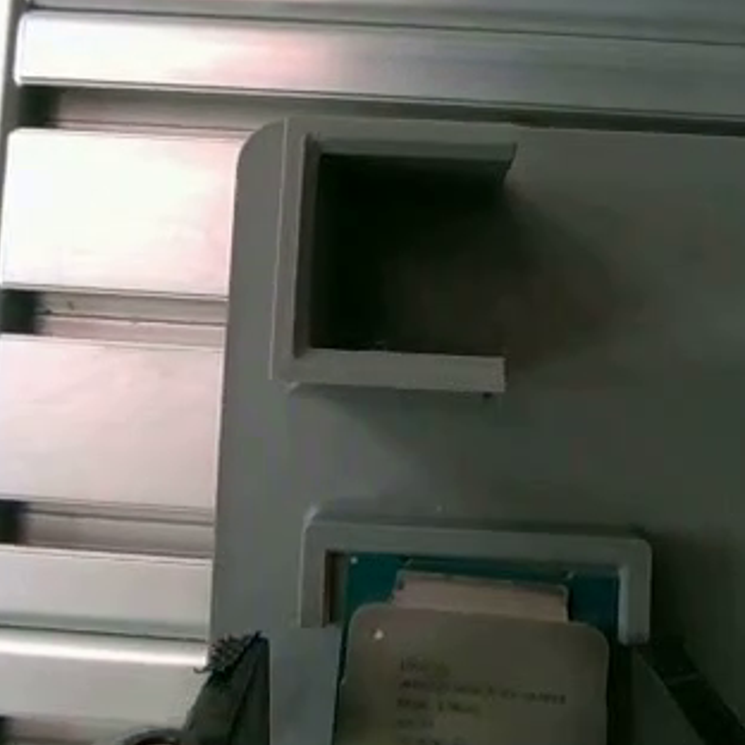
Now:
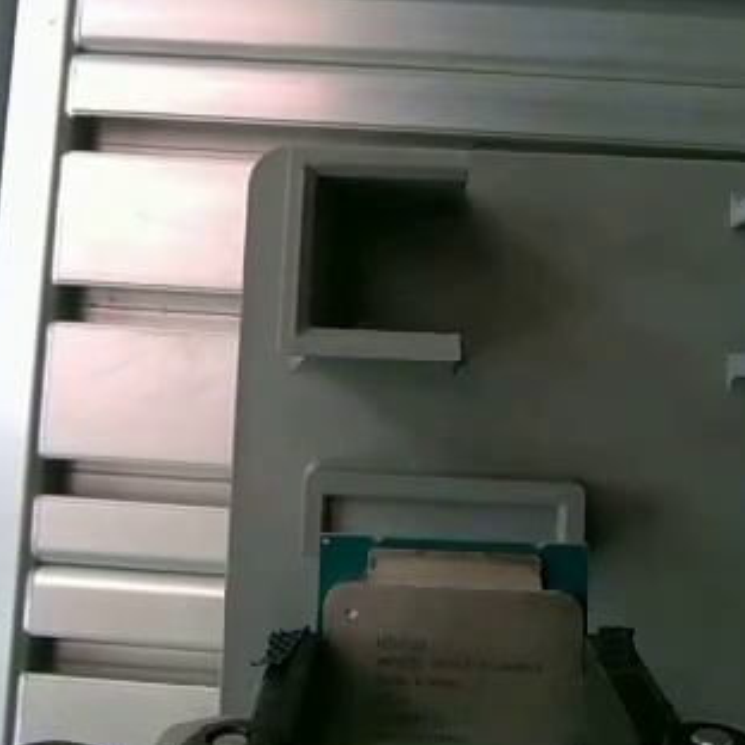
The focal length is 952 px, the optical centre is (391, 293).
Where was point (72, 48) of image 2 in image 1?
[21, 4]
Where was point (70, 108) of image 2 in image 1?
[18, 76]
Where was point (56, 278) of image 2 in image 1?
[1, 280]
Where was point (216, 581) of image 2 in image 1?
[196, 648]
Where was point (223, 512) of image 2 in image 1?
[205, 565]
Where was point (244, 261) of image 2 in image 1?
[231, 261]
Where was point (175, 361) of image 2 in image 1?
[147, 383]
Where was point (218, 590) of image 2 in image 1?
[198, 662]
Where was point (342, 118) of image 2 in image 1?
[350, 87]
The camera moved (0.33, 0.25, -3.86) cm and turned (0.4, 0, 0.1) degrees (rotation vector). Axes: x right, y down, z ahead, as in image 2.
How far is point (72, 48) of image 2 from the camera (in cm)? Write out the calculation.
Match in image 1: (21, 4)
Lens distortion: small
Corrected for the turn = (21, 4) rotated by (-0.4, 0, -0.1) degrees = (21, 12)
Disparity in x = 21 − 72 = -51 px
Pixels from centre = 21 − 391 = -370 px
Depth = (focal length × move right − pixels from centre × move ahead) ÷ disparity = (952 × 0.33 − (-370) × (-3.86)) ÷ (-51) = (314.16 − 1428.2) ÷ (-51) = -1114.04 ÷ (-51) = 21.8 cm
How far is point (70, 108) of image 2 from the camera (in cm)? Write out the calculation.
Match in image 1: (18, 76)
Lens distortion: small
Corrected for the turn = (18, 76) rotated by (-0.4, 0, -0.1) degrees = (18, 84)
Disparity in x = 18 − 70 = -52 px
Pixels from centre = 18 − 391 = -373 px
Depth = (focal length × move right − pixels from centre × move ahead) ÷ disparity = (952 × 0.33 − (-373) × (-3.86)) ÷ (-52) = (314.16 − 1439.78) ÷ (-52) = -1125.62 ÷ (-52) = 21.6 cm
